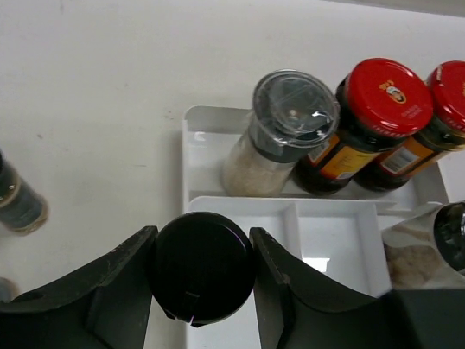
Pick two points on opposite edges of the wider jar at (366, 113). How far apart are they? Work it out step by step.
Actual span ≈ 12.8 cm
Edges: (296, 168), (415, 76)
Span in pixels = √((415 - 296)² + (168 - 76)²) = 150 px
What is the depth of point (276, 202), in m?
0.313
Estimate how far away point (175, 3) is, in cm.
43.1
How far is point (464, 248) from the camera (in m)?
0.237
